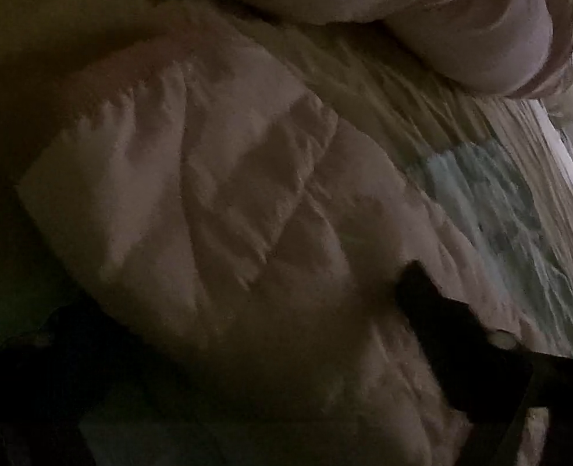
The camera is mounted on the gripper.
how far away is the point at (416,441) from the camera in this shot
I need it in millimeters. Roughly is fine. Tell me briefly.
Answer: It's roughly 113 millimetres from the lens.
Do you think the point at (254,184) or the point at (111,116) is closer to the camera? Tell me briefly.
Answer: That's the point at (111,116).
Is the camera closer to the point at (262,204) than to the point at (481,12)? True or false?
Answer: True.
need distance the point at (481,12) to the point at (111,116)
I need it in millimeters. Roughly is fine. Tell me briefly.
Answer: Just about 340 millimetres.
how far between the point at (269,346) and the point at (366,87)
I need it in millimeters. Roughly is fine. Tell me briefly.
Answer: Just about 234 millimetres.
